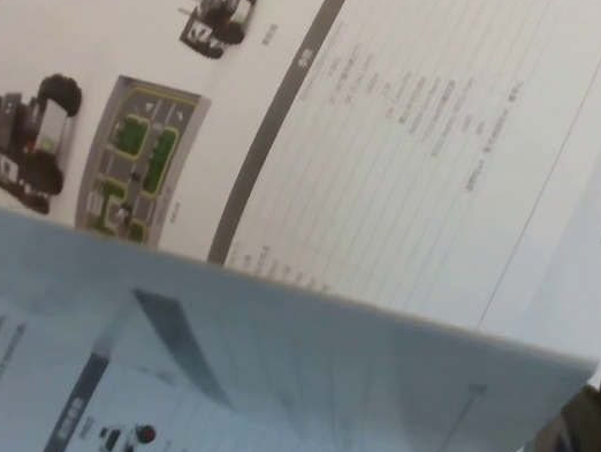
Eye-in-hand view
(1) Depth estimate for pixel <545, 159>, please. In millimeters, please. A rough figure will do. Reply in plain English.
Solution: 249 mm.
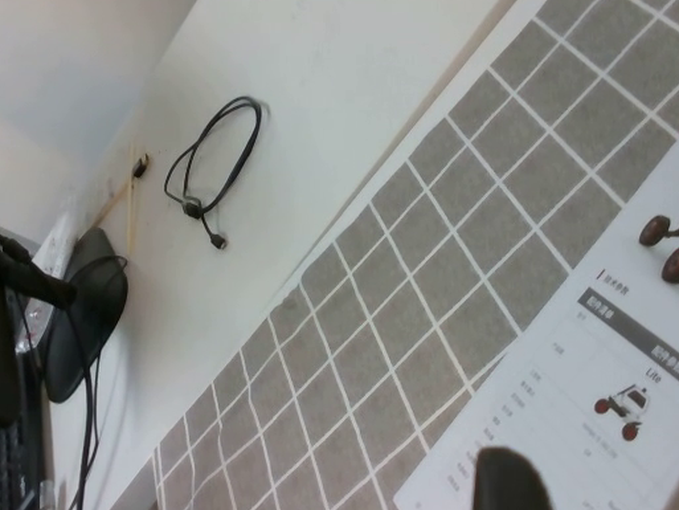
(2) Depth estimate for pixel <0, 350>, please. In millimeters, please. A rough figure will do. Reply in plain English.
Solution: 797 mm.
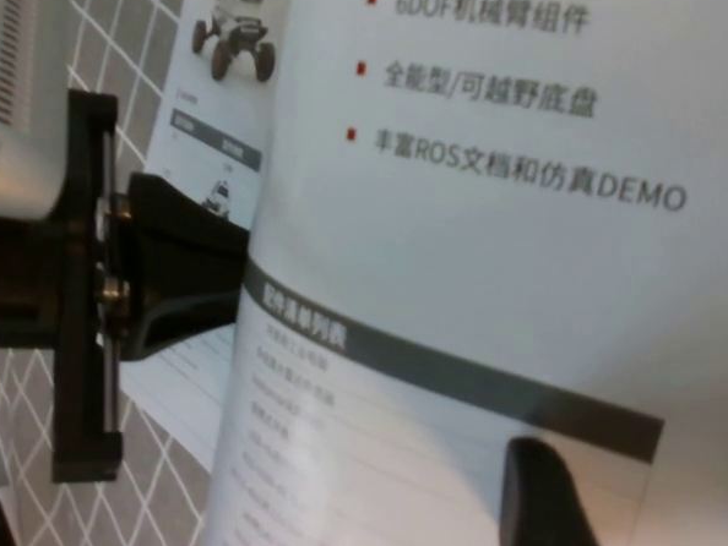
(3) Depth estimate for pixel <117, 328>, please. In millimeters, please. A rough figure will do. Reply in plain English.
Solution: 250 mm.
